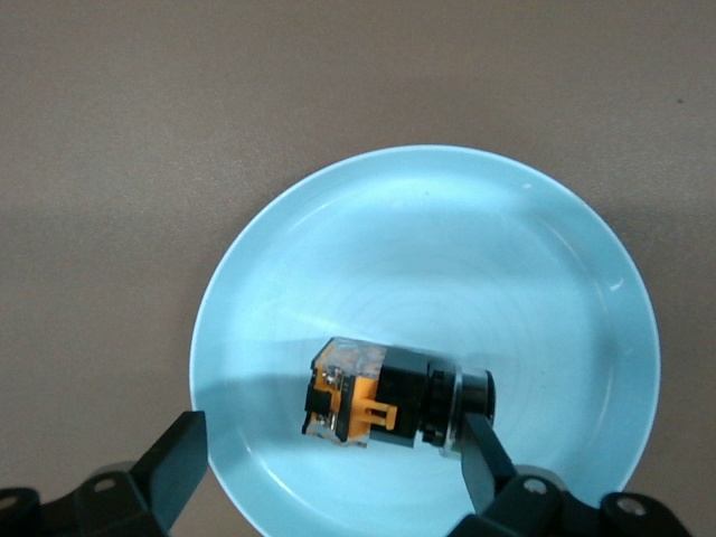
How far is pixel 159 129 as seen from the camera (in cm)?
17.8

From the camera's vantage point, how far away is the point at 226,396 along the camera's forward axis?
18.0cm

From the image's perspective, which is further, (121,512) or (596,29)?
(596,29)

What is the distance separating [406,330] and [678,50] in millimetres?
158

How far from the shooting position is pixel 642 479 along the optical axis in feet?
0.657

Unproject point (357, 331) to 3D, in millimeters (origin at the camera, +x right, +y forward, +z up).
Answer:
(-2, 184, -25)

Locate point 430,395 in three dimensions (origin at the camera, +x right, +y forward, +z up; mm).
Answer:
(26, 161, -45)

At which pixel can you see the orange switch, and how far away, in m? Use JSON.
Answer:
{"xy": [394, 394], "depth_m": 0.157}

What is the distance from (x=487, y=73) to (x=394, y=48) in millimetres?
39

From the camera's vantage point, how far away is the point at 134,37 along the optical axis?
173mm

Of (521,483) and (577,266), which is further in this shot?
(577,266)

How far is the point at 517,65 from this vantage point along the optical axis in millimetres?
175

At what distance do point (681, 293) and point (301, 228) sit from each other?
16.7cm

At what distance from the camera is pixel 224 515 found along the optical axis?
0.662 feet

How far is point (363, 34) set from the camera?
173mm

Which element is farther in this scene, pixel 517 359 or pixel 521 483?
pixel 517 359

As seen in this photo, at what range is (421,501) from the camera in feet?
0.640

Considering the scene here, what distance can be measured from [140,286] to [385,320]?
0.350 ft
